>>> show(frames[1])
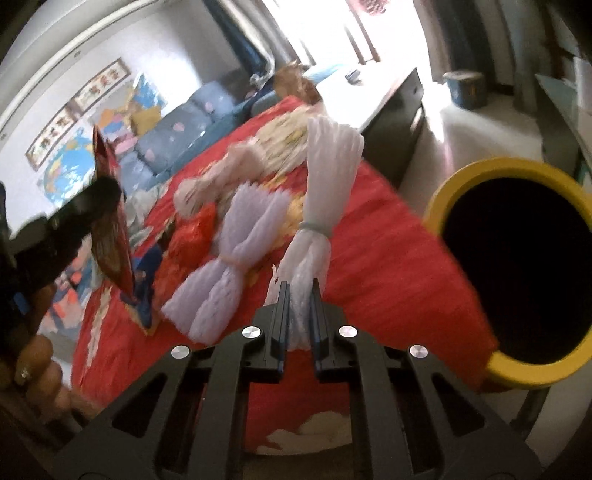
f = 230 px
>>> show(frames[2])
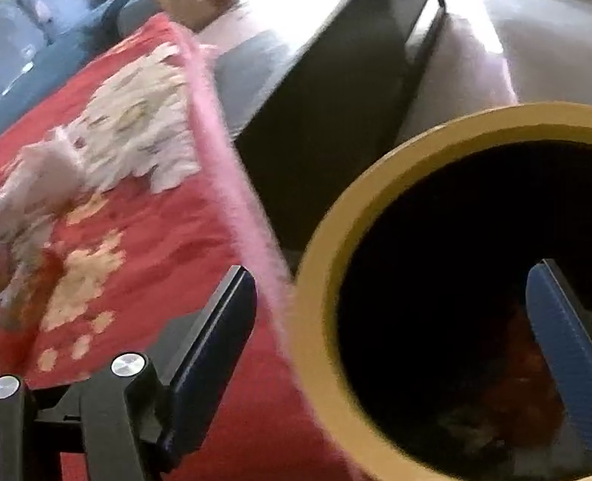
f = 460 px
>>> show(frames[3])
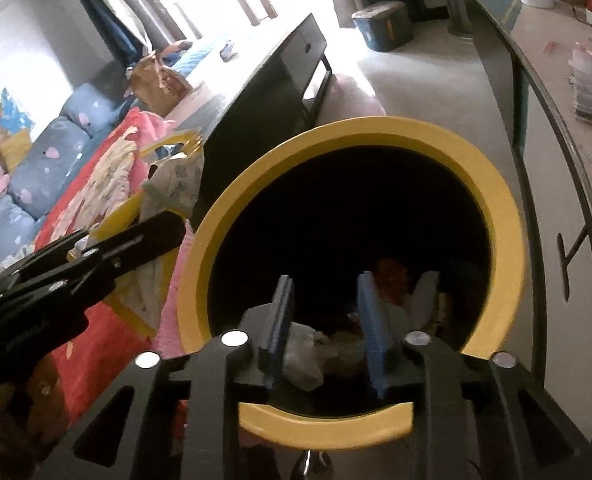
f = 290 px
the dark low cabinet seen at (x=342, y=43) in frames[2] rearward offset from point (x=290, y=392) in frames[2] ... 26.0 in.
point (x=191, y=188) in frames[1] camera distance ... 13.2 in.
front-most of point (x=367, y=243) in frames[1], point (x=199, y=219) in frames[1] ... Point (x=367, y=243) in frames[1].
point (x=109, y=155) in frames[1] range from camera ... 3.6 in.
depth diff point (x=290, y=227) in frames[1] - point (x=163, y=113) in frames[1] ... -82.5 in.
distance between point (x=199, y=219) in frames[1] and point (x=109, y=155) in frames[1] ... 5.9 in.
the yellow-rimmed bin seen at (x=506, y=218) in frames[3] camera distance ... 5.5 in.
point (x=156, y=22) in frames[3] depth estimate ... 76.1 in.
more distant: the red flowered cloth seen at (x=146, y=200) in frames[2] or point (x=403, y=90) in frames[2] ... Point (x=403, y=90) in frames[2].
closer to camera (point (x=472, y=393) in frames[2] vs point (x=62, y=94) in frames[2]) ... Point (x=472, y=393) in frames[2].
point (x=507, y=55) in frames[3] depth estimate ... 14.5 in.
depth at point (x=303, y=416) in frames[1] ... 3.8 in.
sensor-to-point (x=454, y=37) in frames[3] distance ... 44.9 in.
